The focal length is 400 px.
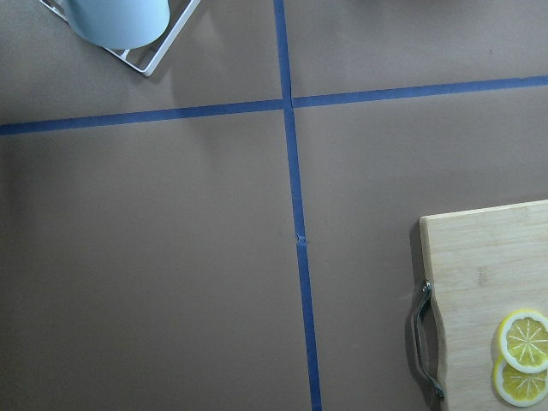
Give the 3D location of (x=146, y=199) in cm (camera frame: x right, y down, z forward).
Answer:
(-12.3, -0.8, 38.5)

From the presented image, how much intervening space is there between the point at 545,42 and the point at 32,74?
50.1cm

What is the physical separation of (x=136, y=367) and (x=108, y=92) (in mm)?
268

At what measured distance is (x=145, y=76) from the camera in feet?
1.26

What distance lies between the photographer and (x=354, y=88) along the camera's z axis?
388 mm

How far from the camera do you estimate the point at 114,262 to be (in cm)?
38.6

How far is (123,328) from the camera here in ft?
1.27

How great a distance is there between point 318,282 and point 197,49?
0.835 feet

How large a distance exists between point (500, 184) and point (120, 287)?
386mm

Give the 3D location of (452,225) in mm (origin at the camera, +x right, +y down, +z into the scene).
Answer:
(169, 17, 378)

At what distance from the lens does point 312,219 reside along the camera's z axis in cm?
39.0

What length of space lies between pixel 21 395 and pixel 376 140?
0.43m

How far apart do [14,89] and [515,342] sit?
0.53 metres

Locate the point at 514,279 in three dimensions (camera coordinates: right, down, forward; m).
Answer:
(0.228, 0.068, 0.378)

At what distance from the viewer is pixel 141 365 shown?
388 millimetres

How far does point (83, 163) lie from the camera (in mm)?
383

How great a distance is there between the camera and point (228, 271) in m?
0.39

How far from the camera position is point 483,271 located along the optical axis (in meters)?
0.38
